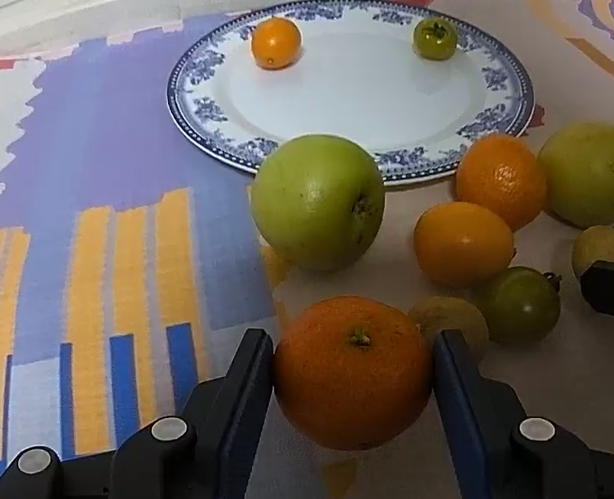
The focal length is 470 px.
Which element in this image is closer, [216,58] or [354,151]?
[354,151]

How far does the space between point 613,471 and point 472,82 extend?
249 millimetres

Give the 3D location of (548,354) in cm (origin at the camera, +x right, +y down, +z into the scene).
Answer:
(8.7, 4.0, 15.2)

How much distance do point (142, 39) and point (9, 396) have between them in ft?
0.89

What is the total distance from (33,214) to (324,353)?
18.7 cm

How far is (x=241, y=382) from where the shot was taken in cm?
9.2

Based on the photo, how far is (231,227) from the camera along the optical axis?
0.659ft

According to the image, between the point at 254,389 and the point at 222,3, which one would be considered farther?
the point at 222,3

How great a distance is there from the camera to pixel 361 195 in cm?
16.1

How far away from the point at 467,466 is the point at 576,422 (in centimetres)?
8.7

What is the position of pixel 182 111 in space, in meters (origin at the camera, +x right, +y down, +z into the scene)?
(-0.068, -0.073, 0.238)

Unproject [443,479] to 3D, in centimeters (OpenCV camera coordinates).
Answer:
(4.0, 7.2, 12.9)

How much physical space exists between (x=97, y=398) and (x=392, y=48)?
0.906 feet

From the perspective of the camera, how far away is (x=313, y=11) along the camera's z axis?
0.33 metres

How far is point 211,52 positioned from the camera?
0.943ft

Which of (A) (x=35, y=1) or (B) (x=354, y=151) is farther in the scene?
(A) (x=35, y=1)

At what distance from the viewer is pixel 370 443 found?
104 mm

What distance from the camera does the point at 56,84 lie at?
29.6 cm

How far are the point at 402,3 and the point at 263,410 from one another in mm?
332

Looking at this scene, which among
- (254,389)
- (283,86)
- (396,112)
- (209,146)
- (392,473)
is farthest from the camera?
(283,86)

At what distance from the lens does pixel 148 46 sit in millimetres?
311

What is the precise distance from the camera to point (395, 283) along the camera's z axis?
0.18 m

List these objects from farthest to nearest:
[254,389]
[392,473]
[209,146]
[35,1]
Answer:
[35,1]
[209,146]
[392,473]
[254,389]
